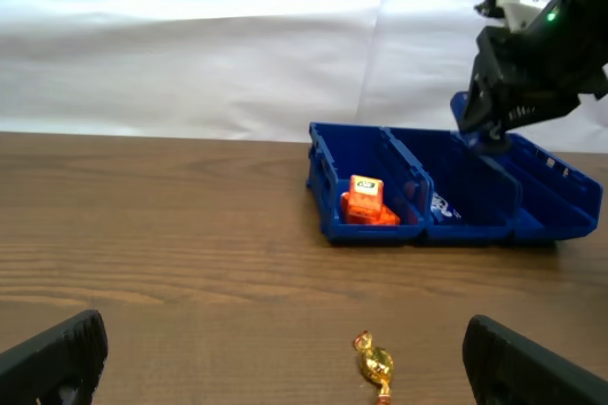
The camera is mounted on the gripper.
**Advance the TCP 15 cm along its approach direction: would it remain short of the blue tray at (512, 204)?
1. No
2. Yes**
2

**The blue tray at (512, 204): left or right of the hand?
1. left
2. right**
2

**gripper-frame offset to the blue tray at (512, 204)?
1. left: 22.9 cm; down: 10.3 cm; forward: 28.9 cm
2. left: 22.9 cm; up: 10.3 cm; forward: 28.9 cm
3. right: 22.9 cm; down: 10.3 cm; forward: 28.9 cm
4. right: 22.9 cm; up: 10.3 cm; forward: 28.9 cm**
3

